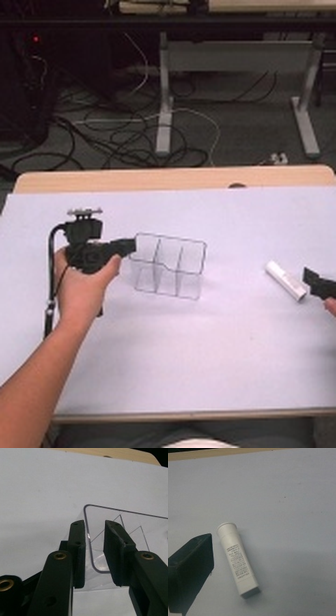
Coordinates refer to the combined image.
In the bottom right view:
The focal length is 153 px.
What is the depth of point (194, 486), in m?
0.30
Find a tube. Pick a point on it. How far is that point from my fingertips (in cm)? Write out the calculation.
Where the fingertips would meet: at (272, 540), depth ≈ 11.2 cm
Tube: at (237, 561), depth ≈ 15.7 cm
Forward = object depth − fingertip depth = 15.7 − 11.2 = 4.5 cm
Right of the fingertips ≈ -3.3 cm
Down from the fingertips ≈ 2.4 cm
Total distance = √(forward² + right² + down²) = √(4.5² + (-3.3)² + 2.4²) = 6.1 cm
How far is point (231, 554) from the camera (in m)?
0.16
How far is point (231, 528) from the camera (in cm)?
18.5
